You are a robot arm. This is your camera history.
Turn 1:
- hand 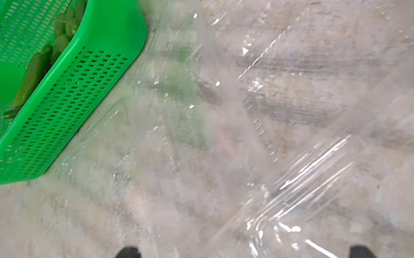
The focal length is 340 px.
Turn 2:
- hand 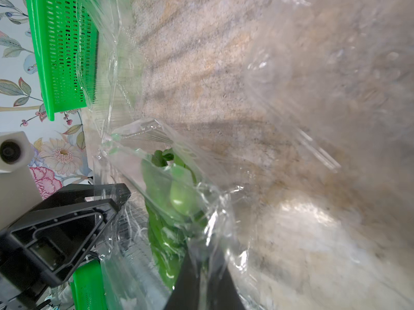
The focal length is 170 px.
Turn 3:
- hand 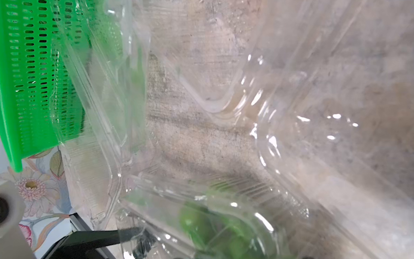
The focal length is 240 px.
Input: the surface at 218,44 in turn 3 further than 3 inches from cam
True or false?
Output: true
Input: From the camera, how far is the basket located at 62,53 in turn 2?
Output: 13.2 inches, roughly.
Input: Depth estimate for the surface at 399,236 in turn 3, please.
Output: It's about 3.8 inches away.
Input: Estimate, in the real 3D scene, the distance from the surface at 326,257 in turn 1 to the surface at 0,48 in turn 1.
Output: ~23.7 inches
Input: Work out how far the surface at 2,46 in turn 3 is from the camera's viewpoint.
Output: That's 11.1 inches.
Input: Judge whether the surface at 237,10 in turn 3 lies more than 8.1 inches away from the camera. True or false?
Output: false
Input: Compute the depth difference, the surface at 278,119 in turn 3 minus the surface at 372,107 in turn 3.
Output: Estimated 1.6 inches.
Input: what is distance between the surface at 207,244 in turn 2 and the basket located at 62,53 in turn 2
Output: Best guess: 17.6 inches.
